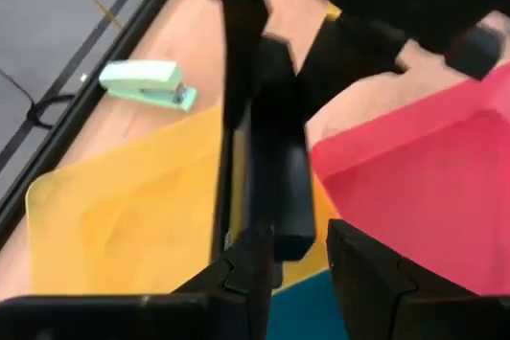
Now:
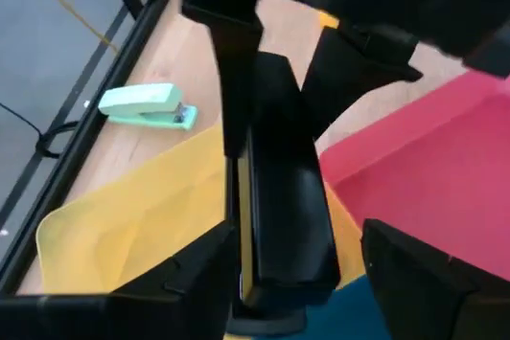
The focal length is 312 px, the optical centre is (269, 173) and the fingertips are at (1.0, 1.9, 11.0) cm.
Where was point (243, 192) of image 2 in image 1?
[238, 164]
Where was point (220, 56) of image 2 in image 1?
[231, 34]
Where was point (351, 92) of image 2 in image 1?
[343, 79]
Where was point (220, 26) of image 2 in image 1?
[235, 6]
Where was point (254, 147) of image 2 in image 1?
[252, 122]
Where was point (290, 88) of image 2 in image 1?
[288, 72]
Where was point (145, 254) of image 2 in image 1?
[131, 229]
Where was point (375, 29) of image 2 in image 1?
[372, 22]
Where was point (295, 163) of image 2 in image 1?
[287, 138]
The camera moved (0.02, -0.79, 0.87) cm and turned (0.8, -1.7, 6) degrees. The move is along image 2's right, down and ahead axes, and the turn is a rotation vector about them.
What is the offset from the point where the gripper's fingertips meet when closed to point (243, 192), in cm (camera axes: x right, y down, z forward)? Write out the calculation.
In image 1: (238, 164)
Lens distortion: small
With the camera's turn undone = (238, 164) rotated by (-0.8, 1.7, -6) degrees = (247, 171)
Shift in y = 171 - 192 = -21 px
Pixels from centre = 171 - 173 = -2 px
Depth = (focal length * move down - pixels from centre * move ahead) / shift = (312 * (-0.79) - (-2) * 0.87) / (-21) = (-246.48 - (-1.74)) / (-21) = -244.74 / (-21) = 11.7 cm
Right of the camera = (x - centre x) * depth / focal length = (243 - 269) * 11.7 / 312 = -1.0 cm
Down from the camera = (y - centre y) * depth / focal length = (192 - 173) * 11.7 / 312 = 0.7 cm
Offset = (right, down, depth) - fingertips = (-1.0, 0.7, 11.7) - (1.0, 1.9, 11.0) = (-2.0, -1.2, 0.7) cm
Between the fingers? maybe
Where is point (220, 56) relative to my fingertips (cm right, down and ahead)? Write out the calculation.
In image 1: (231, 34)
Lens distortion: small
With the camera's turn undone = (231, 34) rotated by (-0.8, 1.7, -6) degrees = (227, 44)
Shift in y = 44 - 56 = -12 px
Pixels from centre = 44 - 173 = -129 px
Depth = (focal length * move down - pixels from centre * move ahead) / shift = (312 * (-0.79) - (-129) * 0.87) / (-12) = (-246.48 - (-112.23)) / (-12) = -134.25 / (-12) = 11.2 cm
Right of the camera = (x - centre x) * depth / focal length = (220 - 269) * 11.2 / 312 = -1.8 cm
Down from the camera = (y - centre y) * depth / focal length = (56 - 173) * 11.2 / 312 = -4.2 cm
Offset = (right, down, depth) - fingertips = (-1.8, -4.2, 11.2) - (1.0, 1.9, 11.0) = (-2.8, -6.1, 0.2) cm
Between the fingers? no
